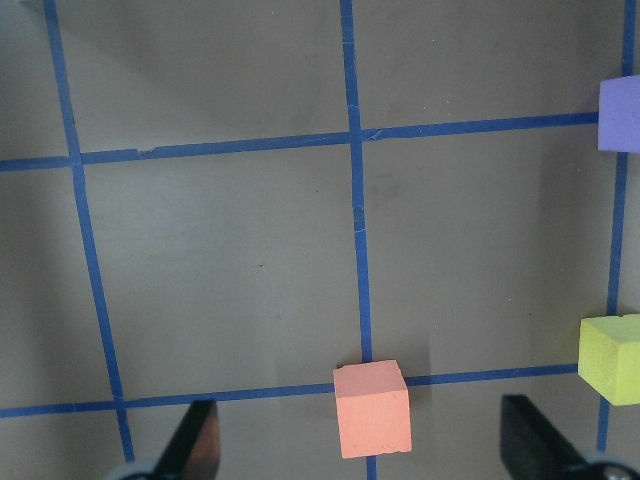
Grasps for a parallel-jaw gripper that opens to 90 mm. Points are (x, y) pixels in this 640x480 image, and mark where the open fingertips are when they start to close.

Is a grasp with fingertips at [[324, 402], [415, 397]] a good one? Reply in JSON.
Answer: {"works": true}

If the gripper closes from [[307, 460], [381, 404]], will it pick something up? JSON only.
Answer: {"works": false, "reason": "finger_hits_object"}

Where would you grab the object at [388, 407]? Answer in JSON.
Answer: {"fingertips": [[326, 410], [415, 400]]}

